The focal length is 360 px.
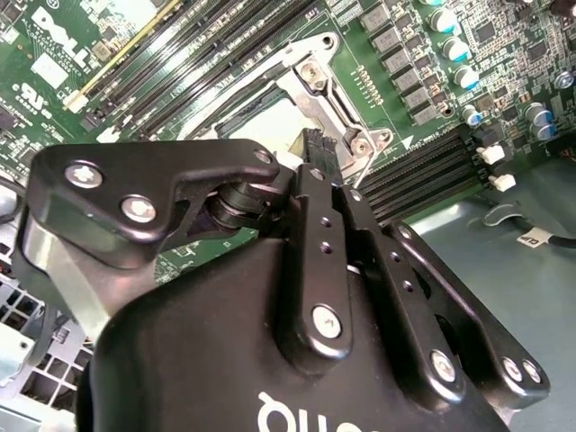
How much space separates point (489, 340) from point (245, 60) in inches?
5.77

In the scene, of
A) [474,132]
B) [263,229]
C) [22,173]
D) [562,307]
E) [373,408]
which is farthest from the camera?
[22,173]

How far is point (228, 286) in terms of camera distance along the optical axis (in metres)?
0.073

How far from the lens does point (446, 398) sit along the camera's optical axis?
0.067 meters

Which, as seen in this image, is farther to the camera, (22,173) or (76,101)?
(22,173)

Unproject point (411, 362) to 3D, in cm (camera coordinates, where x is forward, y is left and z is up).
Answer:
(7.1, -2.5, -2.9)

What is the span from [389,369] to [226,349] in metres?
0.036

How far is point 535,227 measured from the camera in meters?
0.175

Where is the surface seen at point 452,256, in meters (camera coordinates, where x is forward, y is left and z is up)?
(0.199, -0.093, -0.023)

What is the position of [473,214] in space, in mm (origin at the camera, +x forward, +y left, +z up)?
(209, -110, 0)

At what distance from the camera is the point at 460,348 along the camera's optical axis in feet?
0.322

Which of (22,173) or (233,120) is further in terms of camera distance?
(22,173)

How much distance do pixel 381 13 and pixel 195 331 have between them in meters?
0.145

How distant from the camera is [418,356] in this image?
70 mm

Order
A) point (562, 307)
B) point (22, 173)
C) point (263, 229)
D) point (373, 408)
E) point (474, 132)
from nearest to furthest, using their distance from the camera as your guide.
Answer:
point (373, 408) < point (263, 229) < point (562, 307) < point (474, 132) < point (22, 173)

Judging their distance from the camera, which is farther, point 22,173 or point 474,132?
point 22,173

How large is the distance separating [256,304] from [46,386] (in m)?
0.242

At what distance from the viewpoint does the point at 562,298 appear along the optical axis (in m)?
0.151

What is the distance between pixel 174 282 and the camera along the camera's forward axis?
70 mm

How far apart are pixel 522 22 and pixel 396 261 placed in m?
0.132

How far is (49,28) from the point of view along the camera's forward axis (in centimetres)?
16.0

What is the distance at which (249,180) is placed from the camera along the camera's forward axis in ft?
0.364

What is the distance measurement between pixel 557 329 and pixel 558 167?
92mm
